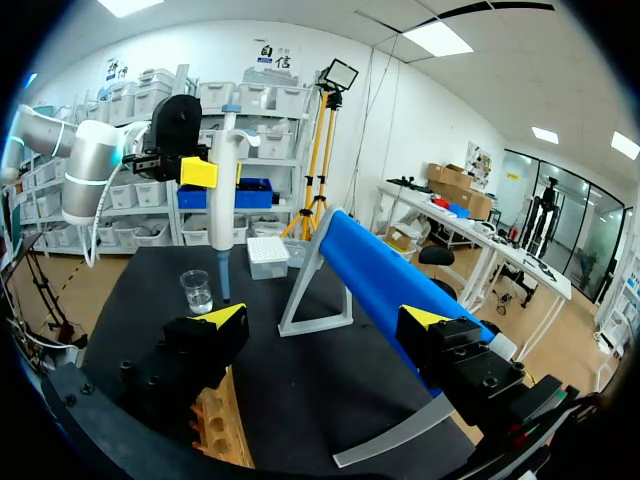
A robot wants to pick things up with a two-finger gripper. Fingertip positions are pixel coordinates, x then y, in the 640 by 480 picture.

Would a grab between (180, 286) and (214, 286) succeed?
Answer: Yes

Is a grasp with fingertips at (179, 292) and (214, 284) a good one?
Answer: Yes

